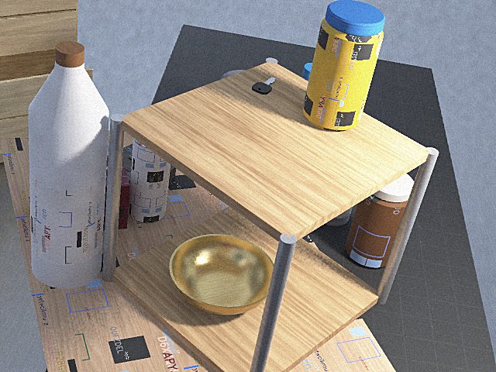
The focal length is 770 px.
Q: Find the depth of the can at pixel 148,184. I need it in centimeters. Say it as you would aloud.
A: one hundred four centimetres
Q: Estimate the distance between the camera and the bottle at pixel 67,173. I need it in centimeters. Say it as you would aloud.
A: eighty-six centimetres
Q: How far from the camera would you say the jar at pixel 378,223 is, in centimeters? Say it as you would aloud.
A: one hundred three centimetres
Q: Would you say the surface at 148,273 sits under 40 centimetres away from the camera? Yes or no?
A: no
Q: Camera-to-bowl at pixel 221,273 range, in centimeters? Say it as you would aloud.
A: one hundred one centimetres
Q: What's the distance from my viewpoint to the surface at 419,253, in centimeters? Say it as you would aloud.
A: one hundred thirteen centimetres
